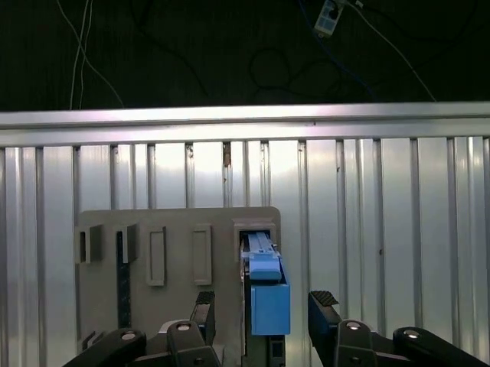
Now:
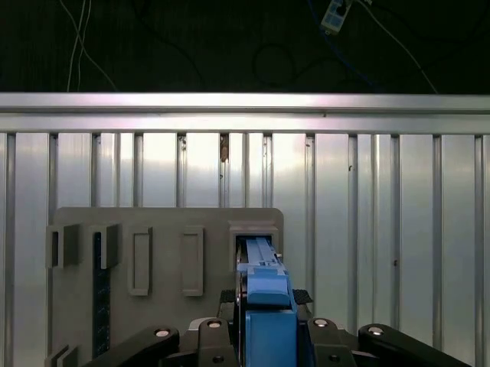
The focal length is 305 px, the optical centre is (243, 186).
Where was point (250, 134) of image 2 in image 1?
[249, 142]
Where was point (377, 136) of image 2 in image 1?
[361, 141]
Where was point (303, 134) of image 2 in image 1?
[296, 141]
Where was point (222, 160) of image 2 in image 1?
[225, 166]
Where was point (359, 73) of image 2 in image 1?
[353, 75]
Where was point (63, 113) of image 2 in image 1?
[84, 128]
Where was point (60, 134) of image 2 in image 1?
[82, 147]
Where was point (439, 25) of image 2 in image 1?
[428, 26]
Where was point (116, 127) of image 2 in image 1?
[131, 139]
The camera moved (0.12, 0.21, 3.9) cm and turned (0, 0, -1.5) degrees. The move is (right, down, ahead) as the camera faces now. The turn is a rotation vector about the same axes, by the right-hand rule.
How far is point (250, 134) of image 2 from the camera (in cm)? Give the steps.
In image 1: (249, 142)
Lens distortion: small
Without the rotation = (249, 142) rotated by (0, 0, 1.5) degrees = (250, 142)
Disparity in y = 142 - 134 = 8 px, too small to triangulate
Estimated depth ~ 28.3 cm
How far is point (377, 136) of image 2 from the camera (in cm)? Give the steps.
In image 1: (361, 141)
Lens distortion: small
Without the rotation = (361, 141) rotated by (0, 0, 1.5) degrees = (362, 144)
Disparity in x = 362 - 377 = -15 px
Pixels from centre = 362 - 243 = 119 px
Depth = (focal length * move right - pixels from centre * move ahead) / disparity = (305 * 0.12 - 119 * 3.9) / (-15) = (36.6 - 464.1) / (-15) = -427.5 / (-15) = 28.5 cm
